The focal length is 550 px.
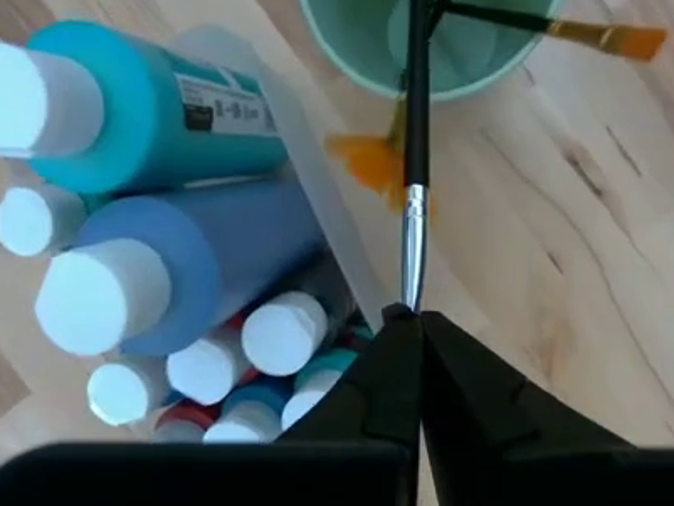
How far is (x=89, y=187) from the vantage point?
0.540 ft

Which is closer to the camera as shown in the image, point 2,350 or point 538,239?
point 538,239

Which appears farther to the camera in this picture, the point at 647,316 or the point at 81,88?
the point at 647,316

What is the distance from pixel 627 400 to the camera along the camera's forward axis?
0.898ft

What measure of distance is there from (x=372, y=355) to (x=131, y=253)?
0.300 ft

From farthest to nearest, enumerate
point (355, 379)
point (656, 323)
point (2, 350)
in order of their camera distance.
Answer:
point (2, 350) → point (656, 323) → point (355, 379)

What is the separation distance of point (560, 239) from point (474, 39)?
10.7 centimetres

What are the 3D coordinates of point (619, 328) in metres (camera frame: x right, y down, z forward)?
(0.143, 0.038, 0.268)

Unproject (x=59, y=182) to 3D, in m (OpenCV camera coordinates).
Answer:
(-0.083, -0.021, 0.167)

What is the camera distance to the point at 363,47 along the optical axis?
0.21 meters

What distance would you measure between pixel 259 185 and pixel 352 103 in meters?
0.08

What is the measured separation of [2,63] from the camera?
134 millimetres

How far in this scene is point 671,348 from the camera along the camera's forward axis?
0.866 ft

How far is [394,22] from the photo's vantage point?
260mm

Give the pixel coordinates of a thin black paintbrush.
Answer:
[415, 86]

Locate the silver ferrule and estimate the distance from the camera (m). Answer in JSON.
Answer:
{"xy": [412, 254], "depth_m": 0.111}

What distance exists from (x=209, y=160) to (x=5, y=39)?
209mm

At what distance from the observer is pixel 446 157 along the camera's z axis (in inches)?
10.73

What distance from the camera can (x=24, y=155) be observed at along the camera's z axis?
0.14m
